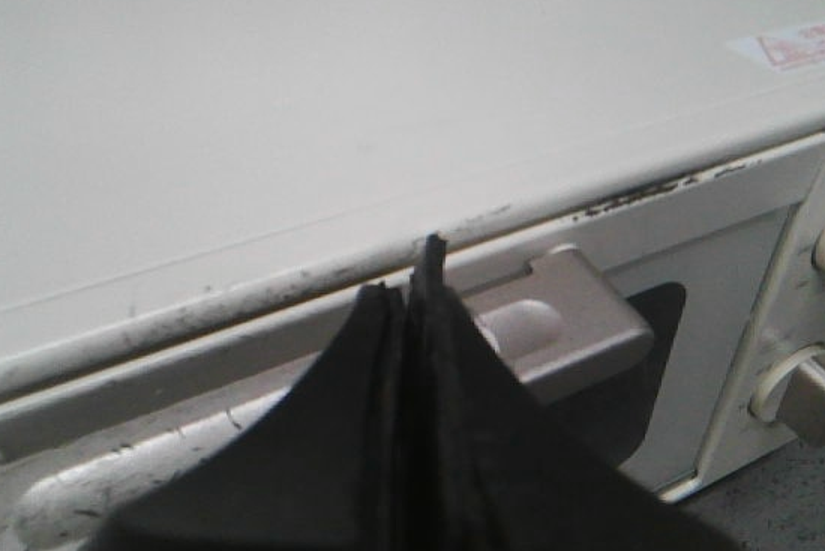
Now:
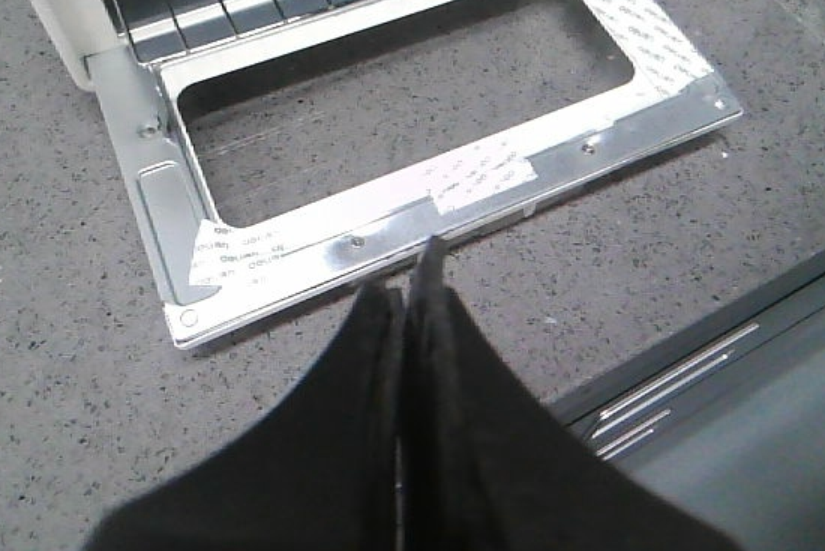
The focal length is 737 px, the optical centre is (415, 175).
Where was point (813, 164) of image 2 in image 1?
out of view
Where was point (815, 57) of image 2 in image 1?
out of view
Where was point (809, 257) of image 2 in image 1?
out of view
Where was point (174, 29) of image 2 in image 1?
out of view
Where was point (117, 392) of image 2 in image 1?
out of view
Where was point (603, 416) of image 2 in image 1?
out of view
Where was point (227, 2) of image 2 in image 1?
out of view
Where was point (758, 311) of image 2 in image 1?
out of view
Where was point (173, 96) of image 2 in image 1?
out of view
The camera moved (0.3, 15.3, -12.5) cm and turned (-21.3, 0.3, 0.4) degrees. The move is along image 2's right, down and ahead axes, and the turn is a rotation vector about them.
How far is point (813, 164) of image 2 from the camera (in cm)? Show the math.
Match in image 1: out of view, so can't triangulate
Estimated depth ≈ 38.5 cm
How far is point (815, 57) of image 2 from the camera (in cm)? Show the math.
Match in image 1: out of view, so can't triangulate
Estimated depth ≈ 42.7 cm
